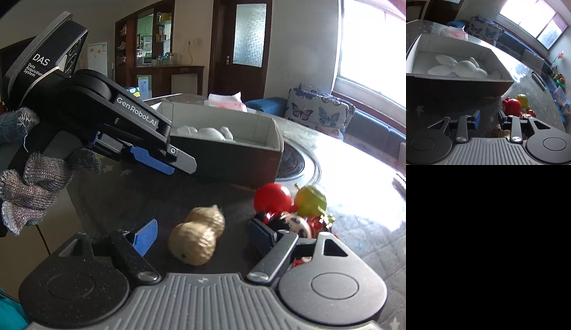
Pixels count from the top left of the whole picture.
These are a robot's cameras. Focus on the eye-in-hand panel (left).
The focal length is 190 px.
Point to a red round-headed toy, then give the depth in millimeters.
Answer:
(271, 198), 209 millimeters

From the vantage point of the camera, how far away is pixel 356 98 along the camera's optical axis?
1.611 metres

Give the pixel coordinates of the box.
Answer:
[269, 142]

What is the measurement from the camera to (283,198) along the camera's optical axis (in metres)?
0.207

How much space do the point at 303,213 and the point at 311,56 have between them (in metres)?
2.049

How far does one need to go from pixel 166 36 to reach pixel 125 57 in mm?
1347

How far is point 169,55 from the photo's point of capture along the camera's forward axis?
242.2cm

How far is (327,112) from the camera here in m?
1.309

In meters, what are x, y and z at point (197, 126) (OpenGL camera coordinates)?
(-0.013, 0.119, -0.449)

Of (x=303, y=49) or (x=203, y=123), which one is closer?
(x=203, y=123)

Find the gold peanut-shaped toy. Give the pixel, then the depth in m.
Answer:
(196, 234), 0.166 m

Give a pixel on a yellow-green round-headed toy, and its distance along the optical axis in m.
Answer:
(311,200), 0.204 m

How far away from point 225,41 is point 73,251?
2908 mm

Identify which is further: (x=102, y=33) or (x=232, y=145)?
(x=102, y=33)

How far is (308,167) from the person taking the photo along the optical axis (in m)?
0.359

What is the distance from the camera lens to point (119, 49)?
3.486 metres

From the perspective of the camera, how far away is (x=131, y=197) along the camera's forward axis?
0.842 feet

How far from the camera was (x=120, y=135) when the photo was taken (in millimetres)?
131

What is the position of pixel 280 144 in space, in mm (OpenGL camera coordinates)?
(120, 48, -274)

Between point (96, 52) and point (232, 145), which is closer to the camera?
point (232, 145)

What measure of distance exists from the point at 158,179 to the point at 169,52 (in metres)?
3.126
